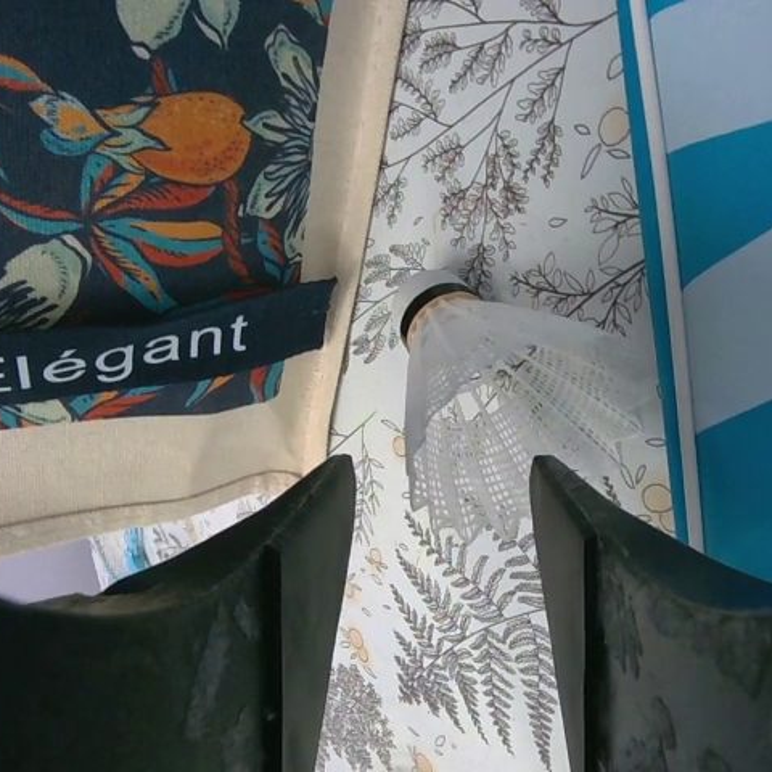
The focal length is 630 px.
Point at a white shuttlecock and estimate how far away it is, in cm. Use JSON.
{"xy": [512, 385], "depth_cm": 19.3}
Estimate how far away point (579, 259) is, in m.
0.168
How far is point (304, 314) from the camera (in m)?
0.231
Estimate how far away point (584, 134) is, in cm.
16.0
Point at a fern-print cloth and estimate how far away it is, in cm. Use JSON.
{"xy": [505, 180], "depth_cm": 18.2}
